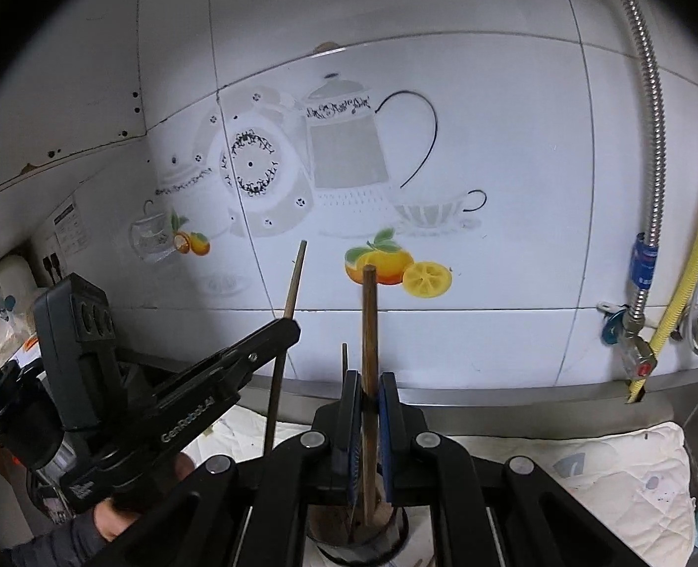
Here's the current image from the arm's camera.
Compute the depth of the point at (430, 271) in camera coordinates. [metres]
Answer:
~0.268 metres
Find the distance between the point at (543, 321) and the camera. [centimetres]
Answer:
~25.5 centimetres
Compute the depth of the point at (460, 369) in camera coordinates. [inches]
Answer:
~12.2 inches
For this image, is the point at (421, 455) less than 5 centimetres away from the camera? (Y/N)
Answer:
N
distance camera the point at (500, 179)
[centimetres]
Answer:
~21.2 centimetres
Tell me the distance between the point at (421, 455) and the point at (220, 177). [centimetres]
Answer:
~30.2 centimetres
